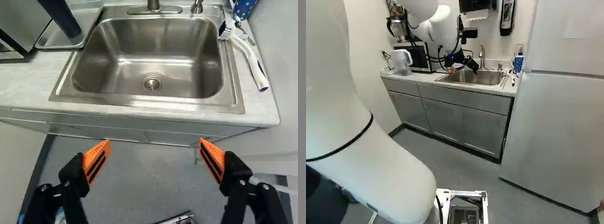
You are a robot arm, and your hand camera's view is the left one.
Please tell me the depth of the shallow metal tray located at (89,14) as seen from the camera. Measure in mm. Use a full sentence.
Looking through the camera, the shallow metal tray located at (89,14) is about 579 mm away.

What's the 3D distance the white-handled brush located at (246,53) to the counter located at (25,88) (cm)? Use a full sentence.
Between the white-handled brush located at (246,53) and the counter located at (25,88), the distance is 80.3 cm.

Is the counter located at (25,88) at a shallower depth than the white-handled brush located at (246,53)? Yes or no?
No

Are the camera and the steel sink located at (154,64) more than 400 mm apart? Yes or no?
Yes

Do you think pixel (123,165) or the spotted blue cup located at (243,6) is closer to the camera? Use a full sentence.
Comparing pixel (123,165) with the spotted blue cup located at (243,6), the nearer to the camera is the spotted blue cup located at (243,6).

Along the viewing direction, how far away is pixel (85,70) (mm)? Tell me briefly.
From the lens, pixel (85,70) is about 488 mm away.

